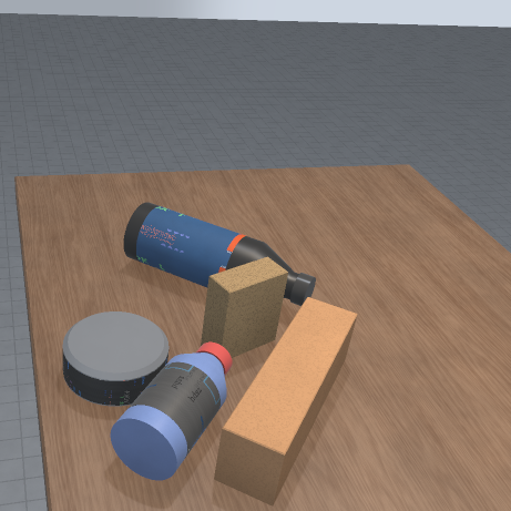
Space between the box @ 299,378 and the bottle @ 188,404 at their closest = 2 cm
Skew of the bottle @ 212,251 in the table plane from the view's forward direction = 71°
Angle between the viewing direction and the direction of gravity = 59°
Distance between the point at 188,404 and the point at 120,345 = 9 cm
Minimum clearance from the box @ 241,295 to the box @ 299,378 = 2 cm
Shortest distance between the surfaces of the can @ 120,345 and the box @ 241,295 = 4 cm
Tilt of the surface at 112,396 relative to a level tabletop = 90°
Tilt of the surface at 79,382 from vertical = 0°
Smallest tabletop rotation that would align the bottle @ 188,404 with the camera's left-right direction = 67°
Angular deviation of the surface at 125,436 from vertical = 0°
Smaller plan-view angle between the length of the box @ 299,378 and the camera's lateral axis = 68°
